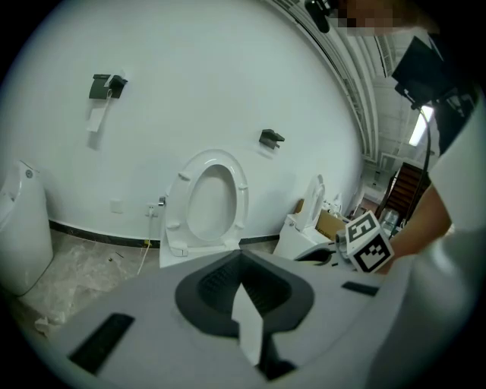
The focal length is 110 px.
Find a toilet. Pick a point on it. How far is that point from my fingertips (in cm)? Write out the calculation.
Where the fingertips would meet: pixel (250, 247), depth ≈ 11.0 cm
Toilet: pixel (206, 206), depth ≈ 49.9 cm
Forward = object depth - fingertip depth = 49.9 - 11.0 = 38.9 cm
Right of the fingertips ≈ -17.0 cm
Down from the fingertips ≈ -0.1 cm
Distance = √(forward² + right² + down²) = √(38.9² + (-17.0)² + (-0.1)²) = 42.5 cm
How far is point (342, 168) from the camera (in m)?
1.910
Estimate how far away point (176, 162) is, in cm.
64.1
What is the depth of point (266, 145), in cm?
89.4
